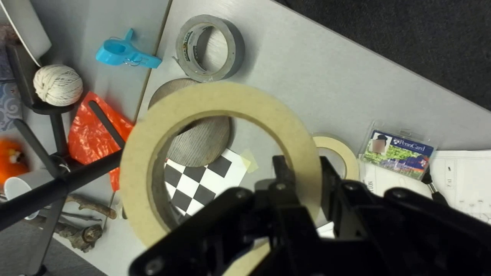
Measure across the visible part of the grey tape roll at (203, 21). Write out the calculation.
Physical size ≈ 11.1 cm
Edge pixels: (177, 39), (242, 60)
Size in the image = √((242 − 177)² + (60 − 39)²) = 68 px
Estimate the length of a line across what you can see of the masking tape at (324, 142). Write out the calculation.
Physical size ≈ 8.8 cm
Edge pixels: (322, 136), (359, 176)
Size in the image = √((359 − 322)² + (176 − 136)²) = 54 px
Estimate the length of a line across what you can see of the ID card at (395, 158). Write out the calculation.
Physical size ≈ 5.4 cm
Edge pixels: (392, 170), (403, 138)
Size in the image = √((403 − 392)² + (170 − 138)²) = 34 px
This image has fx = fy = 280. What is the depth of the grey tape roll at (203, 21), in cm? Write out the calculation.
Depth = focal length × physical size / size in the image = 280 × 11.1 / 68 = 45.7 cm
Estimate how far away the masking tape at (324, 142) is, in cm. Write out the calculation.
Depth = focal length × physical size / size in the image = 280 × 8.8 / 54 = 45.6 cm
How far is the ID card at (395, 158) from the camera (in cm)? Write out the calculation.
Depth = focal length × physical size / size in the image = 280 × 5.4 / 34 = 44.5 cm
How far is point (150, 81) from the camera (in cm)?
54.6
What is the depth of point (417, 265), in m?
0.074
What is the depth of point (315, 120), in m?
0.474
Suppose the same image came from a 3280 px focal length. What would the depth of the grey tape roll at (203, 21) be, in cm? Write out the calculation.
Depth = focal length × physical size / size in the image = 3280 × 11.1 / 68 = 535.4 cm
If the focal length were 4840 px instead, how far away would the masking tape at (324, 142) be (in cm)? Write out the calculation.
Depth = focal length × physical size / size in the image = 4840 × 8.8 / 54 = 788.7 cm
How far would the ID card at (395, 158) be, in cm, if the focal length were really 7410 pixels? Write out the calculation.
Depth = focal length × physical size / size in the image = 7410 × 5.4 / 34 = 1176.9 cm
